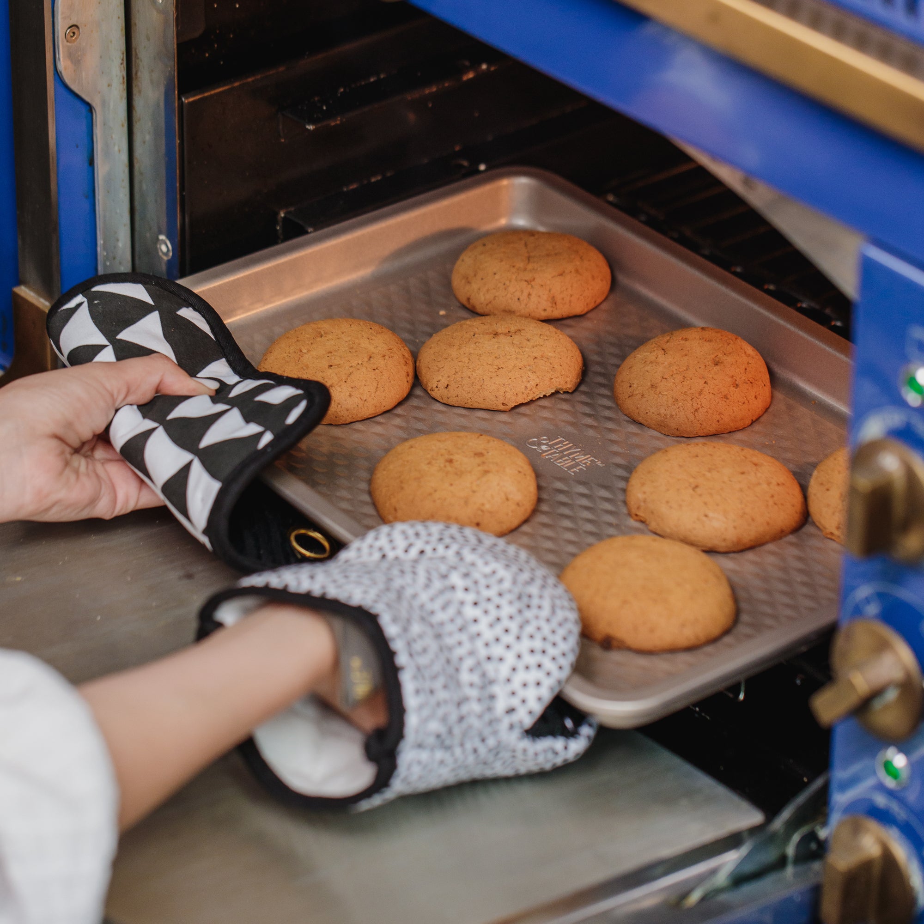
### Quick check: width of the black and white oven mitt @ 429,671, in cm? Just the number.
17.1

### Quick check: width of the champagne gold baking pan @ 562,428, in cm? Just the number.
27.4

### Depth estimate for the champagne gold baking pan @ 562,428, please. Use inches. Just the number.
45.3

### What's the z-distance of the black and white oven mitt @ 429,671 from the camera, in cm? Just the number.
86.0

